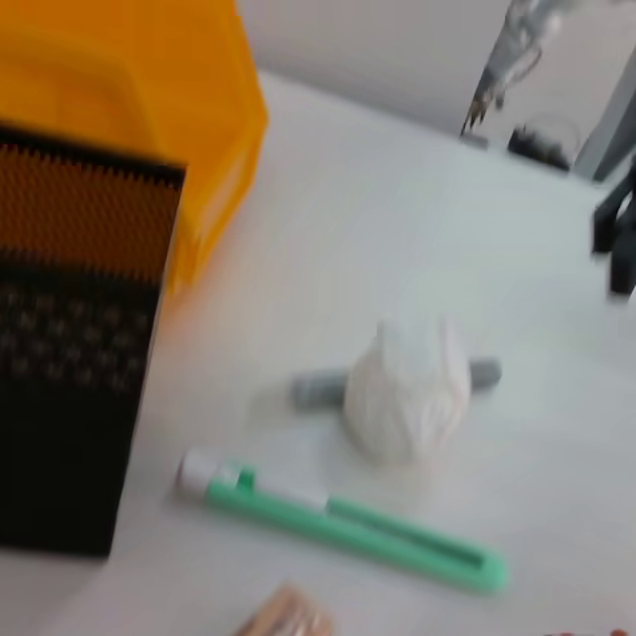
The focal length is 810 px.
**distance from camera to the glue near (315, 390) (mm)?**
354 millimetres.

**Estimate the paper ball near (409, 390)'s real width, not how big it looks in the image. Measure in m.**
0.051 metres.

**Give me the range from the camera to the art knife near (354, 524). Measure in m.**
0.301 metres.

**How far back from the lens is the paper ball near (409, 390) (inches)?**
12.5 inches.

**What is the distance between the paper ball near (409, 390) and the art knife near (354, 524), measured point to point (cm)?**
5.5 centimetres.

